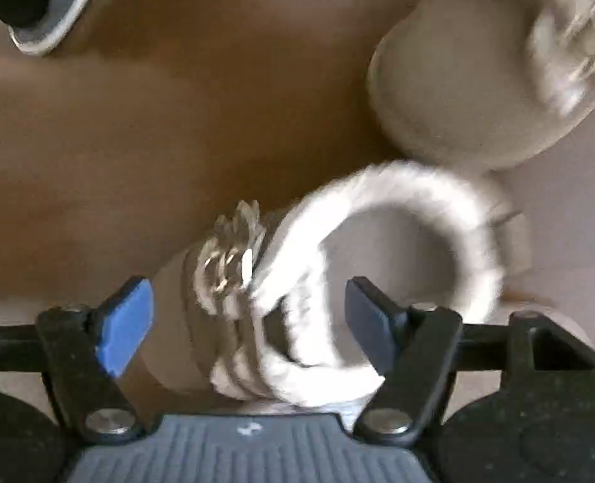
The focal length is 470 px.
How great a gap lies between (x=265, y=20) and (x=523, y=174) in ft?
0.57

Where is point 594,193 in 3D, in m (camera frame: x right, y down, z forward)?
(0.159, -0.019, 0.213)

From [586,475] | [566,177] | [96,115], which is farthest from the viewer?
[96,115]

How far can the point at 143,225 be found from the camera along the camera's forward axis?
1.002ft

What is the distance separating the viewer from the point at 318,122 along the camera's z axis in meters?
0.26

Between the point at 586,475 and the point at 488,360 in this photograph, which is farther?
the point at 488,360

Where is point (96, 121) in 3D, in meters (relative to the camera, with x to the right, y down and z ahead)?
(-0.148, -0.086, 0.313)

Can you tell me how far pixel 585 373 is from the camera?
0.220 ft

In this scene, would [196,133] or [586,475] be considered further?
[196,133]

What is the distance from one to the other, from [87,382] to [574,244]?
0.24 m

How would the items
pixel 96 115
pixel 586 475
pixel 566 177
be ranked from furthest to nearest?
pixel 96 115 → pixel 566 177 → pixel 586 475

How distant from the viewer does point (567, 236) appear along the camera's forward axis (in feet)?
0.73

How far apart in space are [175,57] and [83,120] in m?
0.09

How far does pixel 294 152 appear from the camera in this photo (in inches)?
10.32

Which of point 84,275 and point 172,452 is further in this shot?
point 84,275

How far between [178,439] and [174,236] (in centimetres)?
24.9

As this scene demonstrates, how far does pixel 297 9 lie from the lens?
250 millimetres

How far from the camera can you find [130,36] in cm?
29.5

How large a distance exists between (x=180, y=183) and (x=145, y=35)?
11.0 cm

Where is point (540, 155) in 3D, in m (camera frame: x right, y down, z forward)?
(0.130, -0.040, 0.222)

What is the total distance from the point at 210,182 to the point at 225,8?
0.368ft

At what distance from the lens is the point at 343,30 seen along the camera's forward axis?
24.3 centimetres

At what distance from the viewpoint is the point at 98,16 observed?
0.30m
